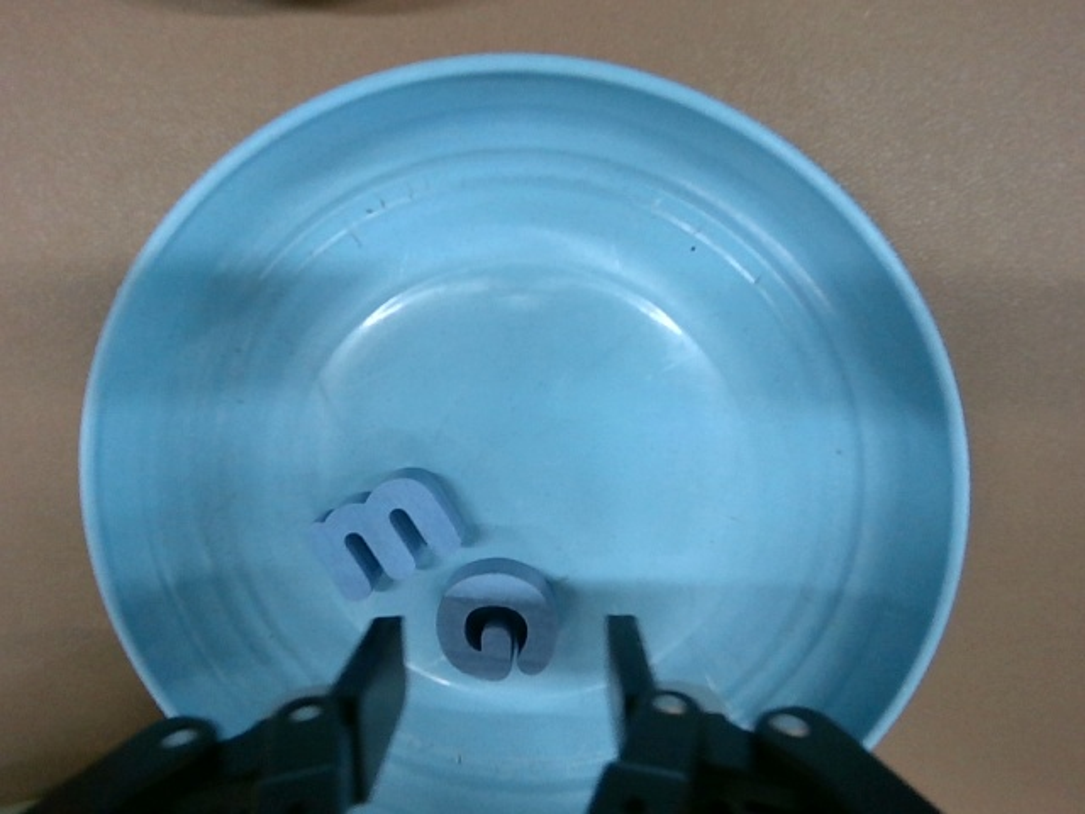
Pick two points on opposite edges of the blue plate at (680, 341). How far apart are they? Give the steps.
True span ≈ 19.1 cm
Edge pixels: (82, 434), (965, 434)
Span in the image = 965 − 82 = 883 px
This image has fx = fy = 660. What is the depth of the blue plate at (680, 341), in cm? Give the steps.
Depth = focal length × true span ÷ span in the image = 660 × 19.1 ÷ 883 = 14.3 cm
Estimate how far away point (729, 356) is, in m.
0.15
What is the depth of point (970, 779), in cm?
18.6
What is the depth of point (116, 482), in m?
0.15
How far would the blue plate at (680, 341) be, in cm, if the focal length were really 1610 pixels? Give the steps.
Depth = focal length × true span ÷ span in the image = 1610 × 19.1 ÷ 883 = 34.8 cm
